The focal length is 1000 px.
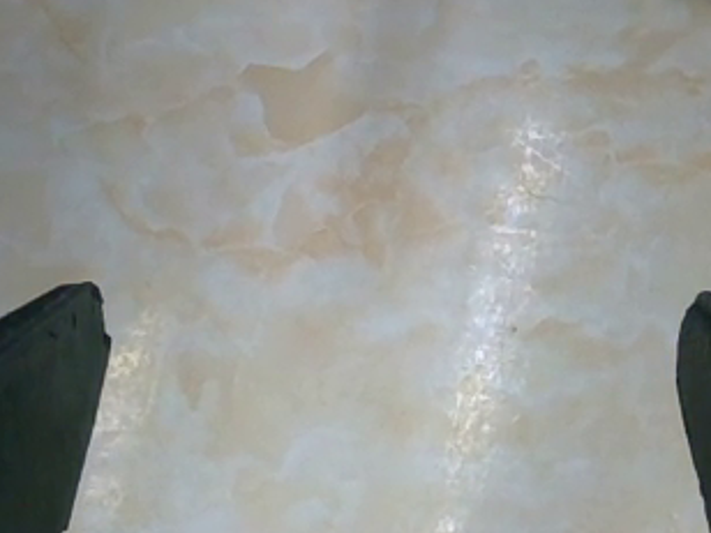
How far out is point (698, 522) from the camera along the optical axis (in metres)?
0.40

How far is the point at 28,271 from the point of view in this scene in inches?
12.71

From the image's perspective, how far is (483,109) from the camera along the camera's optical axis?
0.34 metres

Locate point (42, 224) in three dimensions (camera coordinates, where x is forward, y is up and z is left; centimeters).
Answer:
(32.0, 1.4, 10.0)

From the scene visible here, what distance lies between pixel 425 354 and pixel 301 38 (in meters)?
0.12

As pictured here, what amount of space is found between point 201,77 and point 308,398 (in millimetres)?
116

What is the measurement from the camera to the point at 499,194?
348 mm

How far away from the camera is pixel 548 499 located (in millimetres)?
381

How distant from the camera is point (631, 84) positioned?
34.8 cm

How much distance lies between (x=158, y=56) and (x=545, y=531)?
0.739 ft

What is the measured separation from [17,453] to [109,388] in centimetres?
22.1

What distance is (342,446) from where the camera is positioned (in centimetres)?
35.9

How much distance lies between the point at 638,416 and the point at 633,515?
0.04 meters

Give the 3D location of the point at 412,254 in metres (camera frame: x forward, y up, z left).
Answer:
(0.347, 0.005, -0.020)

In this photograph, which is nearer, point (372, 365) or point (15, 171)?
point (15, 171)

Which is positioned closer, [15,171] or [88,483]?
[15,171]

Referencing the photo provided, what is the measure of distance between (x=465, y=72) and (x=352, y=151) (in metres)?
0.05

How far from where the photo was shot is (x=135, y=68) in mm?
314

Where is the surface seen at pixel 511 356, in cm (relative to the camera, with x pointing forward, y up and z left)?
(36.4, -3.2, -5.7)

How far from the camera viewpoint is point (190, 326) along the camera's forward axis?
338 mm
